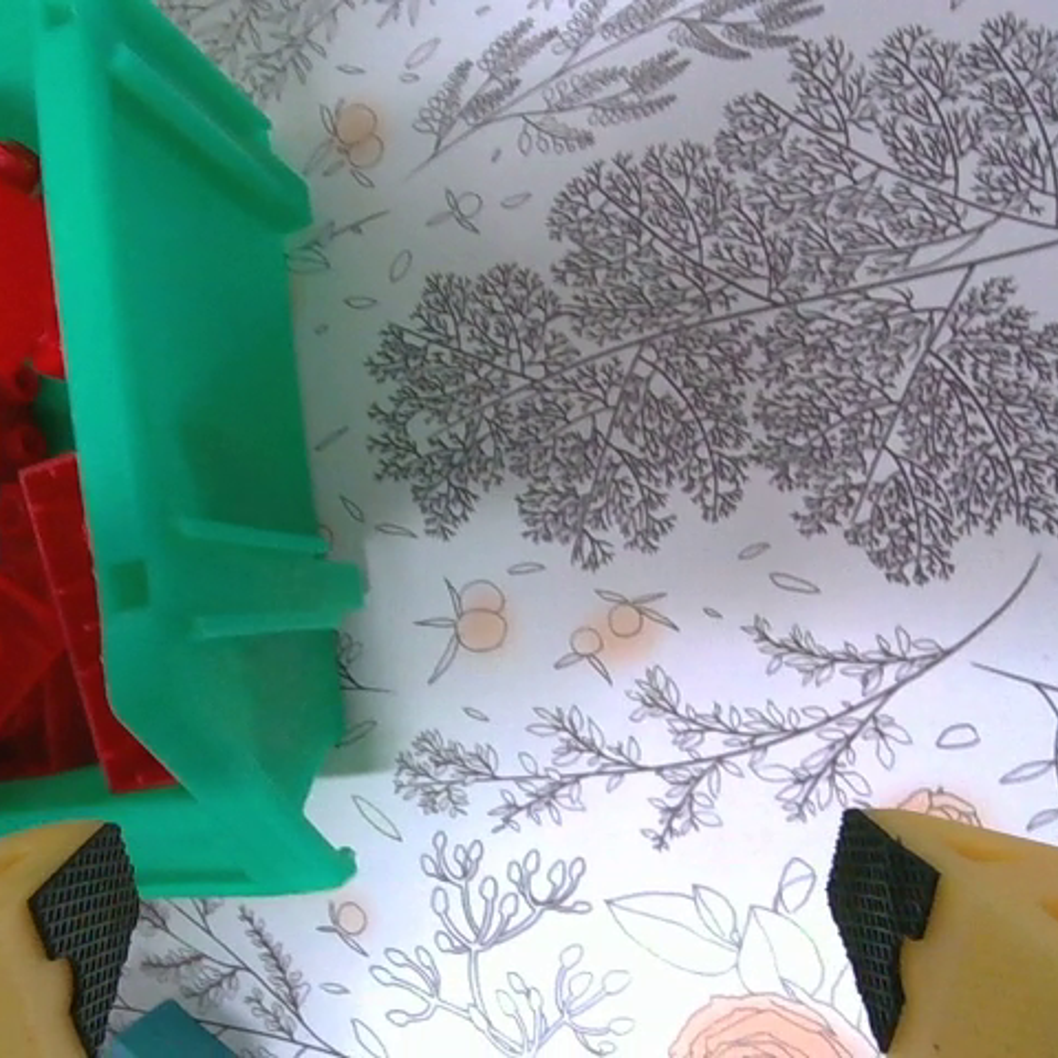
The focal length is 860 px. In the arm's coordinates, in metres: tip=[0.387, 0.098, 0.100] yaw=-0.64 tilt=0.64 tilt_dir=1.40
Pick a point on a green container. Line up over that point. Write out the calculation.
Green container: pixel (173, 203)
Spot straight below the gripper: (614, 752)
Gap right in the image ≈ -0.061 m
Gap up in the image ≈ 0.099 m
Image right, in the arm's axes = (cos(yaw), sin(yaw)) = (cos(-0.64), sin(-0.64)) = (0.802, -0.597)
Image up, in the arm's axes = (-sin(yaw), cos(yaw)) = (0.597, 0.802)
Move = gap right * image right + gap up * image up = -0.061 * (0.802, -0.597) + 0.099 * (0.597, 0.802) = (0.010, 0.116) m
Target = tip + move = (0.387, 0.098) + (0.010, 0.116) = (0.397, 0.214) m
Length of the move = sqrt(0.010^2 + 0.116^2) = 0.116 m
Lined up before moving (within 0.02 m)? 0.116 >= 0.02, so no
